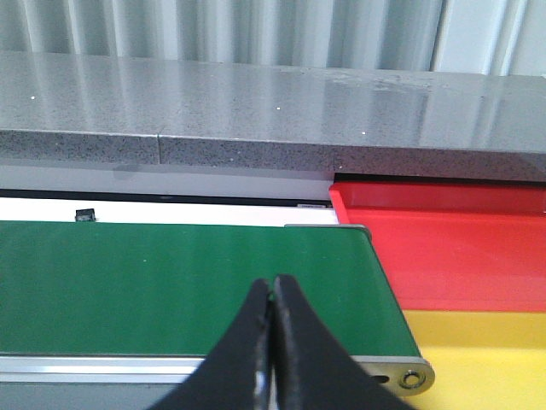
[request] To get my fingers lined up with the yellow tray at 486,356, which way and how far do I move sideways, in centimetres?
[reply] Right: 16.9 cm
[request] For the red tray at 457,247, what's the left/right correction for the gripper, in centimetres?
[reply] Right: 21.0 cm
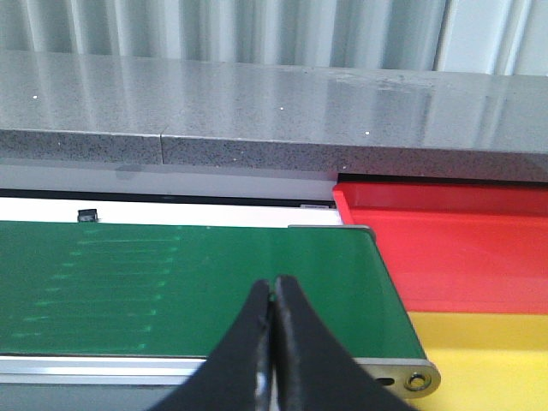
[request] To get my fingers lined up with the red tray at 463,248, which way and how far do I move sideways, in centimetres?
[reply] Right: 21.4 cm
[request] For the yellow tray at 490,357, what's the left/right correction for the gripper, in centimetres?
[reply] Right: 17.0 cm
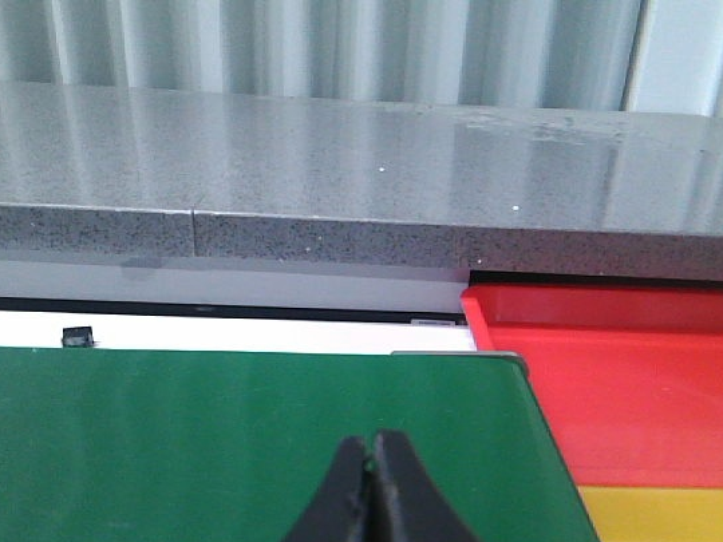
[request] To get my fingers lined up with the red tray at 664,387, which way and how far do I move sideways, in centimetres?
[reply] Right: 21.2 cm
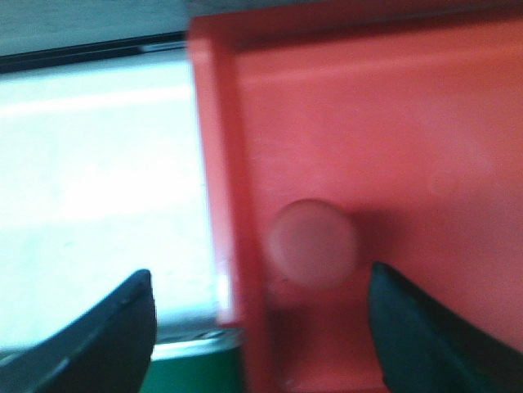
[request] To get my fingers lined up with the red tray at 389,122, which way and how far do I move sideways, in centimetres?
[reply] Right: 7.6 cm
